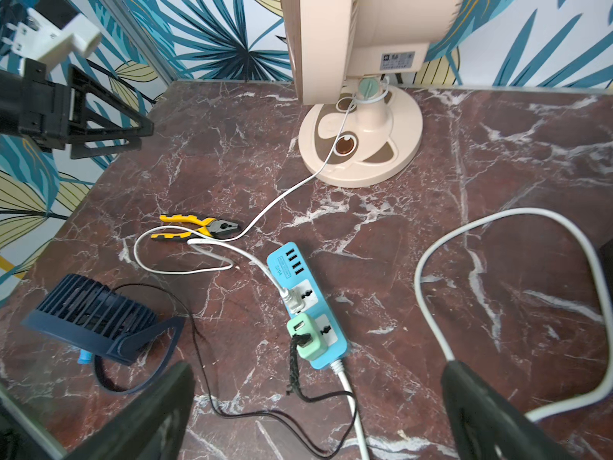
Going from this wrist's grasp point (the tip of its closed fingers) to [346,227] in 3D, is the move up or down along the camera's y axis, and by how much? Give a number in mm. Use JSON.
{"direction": "up", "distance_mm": 54}

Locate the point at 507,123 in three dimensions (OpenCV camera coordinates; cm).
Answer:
(32.2, -16.0, 39.8)

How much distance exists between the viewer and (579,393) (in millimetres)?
250

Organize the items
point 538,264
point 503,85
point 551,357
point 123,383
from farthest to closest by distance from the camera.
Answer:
1. point 503,85
2. point 123,383
3. point 538,264
4. point 551,357

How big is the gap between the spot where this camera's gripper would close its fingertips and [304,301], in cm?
24.4

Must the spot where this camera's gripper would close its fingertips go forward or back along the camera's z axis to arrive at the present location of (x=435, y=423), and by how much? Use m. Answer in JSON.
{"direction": "forward", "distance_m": 0.178}

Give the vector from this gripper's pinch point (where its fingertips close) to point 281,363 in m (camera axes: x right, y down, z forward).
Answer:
(-0.036, 0.115, 0.248)

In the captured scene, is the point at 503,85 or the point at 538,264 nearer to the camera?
the point at 538,264

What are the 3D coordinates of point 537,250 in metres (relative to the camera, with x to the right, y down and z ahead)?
(0.290, 0.024, 0.312)

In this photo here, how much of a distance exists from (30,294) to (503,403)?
0.76 metres

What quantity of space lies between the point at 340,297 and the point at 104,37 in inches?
31.55

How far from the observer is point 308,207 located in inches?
17.20

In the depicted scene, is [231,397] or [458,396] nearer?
[458,396]

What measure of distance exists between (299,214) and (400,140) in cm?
20.1

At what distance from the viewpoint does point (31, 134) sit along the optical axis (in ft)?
0.81

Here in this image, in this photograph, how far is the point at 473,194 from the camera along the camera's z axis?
1.197 ft

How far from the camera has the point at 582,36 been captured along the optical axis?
1.184ft

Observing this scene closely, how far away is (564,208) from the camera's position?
32.3cm

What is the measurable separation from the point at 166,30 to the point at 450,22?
680 mm

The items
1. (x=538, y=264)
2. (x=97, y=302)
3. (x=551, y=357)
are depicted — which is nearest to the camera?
(x=551, y=357)

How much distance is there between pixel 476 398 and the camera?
0.07 metres

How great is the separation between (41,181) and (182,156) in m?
0.32

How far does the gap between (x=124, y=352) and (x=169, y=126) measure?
1.700 feet

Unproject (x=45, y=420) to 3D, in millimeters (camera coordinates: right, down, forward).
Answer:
(-388, 265, 405)

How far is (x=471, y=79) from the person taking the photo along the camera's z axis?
1.529 ft

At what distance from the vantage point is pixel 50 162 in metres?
0.60

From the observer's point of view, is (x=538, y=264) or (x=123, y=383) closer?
(x=538, y=264)
